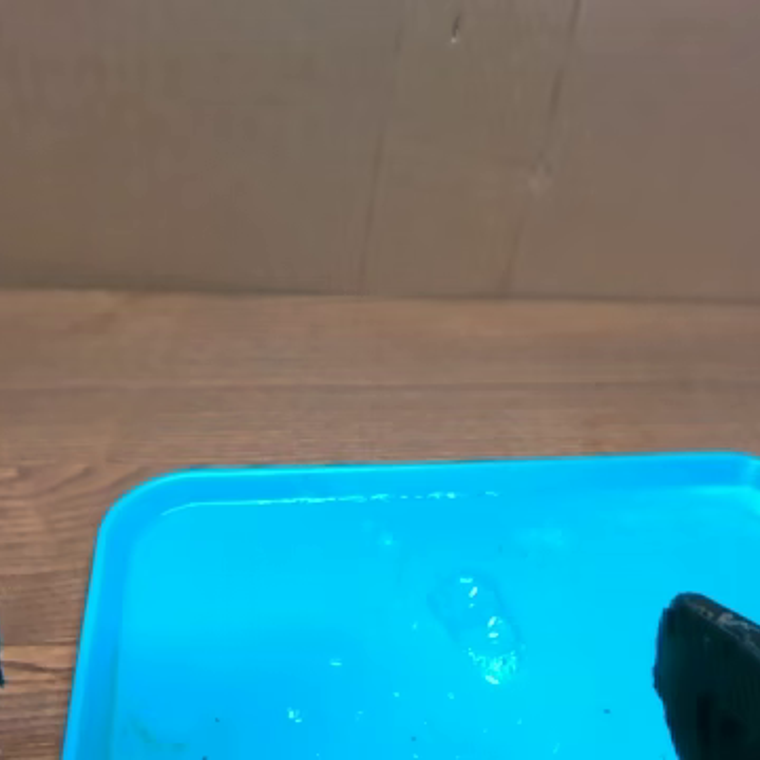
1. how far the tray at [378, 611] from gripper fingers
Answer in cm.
Something like 22.7 centimeters.
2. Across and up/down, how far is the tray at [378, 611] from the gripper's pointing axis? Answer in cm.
You'd move 2.3 centimeters right and 15.7 centimeters down.
